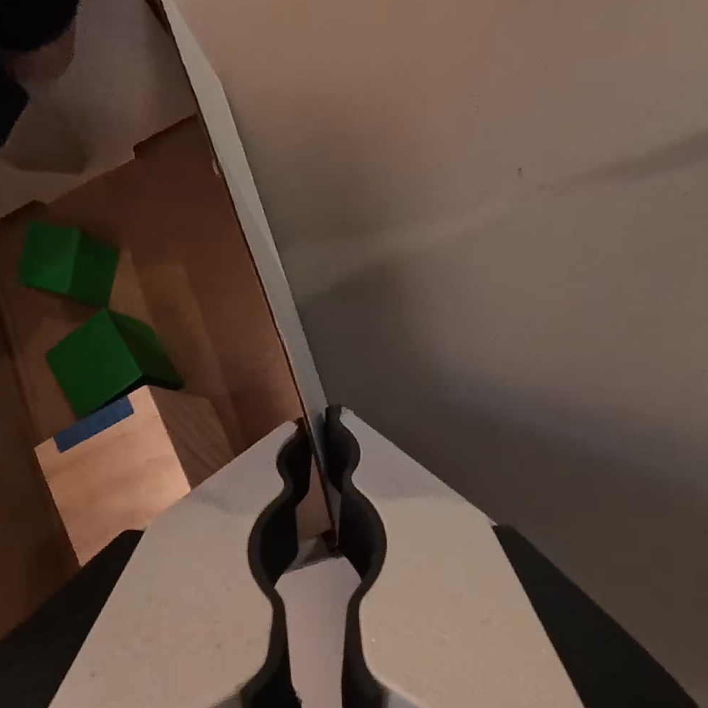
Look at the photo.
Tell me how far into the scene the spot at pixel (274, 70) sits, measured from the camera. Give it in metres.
About 0.201 metres from the camera.
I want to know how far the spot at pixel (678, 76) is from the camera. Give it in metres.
Depth: 0.174 metres.
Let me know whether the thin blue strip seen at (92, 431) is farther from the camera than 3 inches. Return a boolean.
true
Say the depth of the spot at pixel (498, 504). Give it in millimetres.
About 161 millimetres from the camera.
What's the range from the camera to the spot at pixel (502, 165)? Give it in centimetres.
It's 18.0 centimetres away.
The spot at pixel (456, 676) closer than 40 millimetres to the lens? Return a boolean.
false
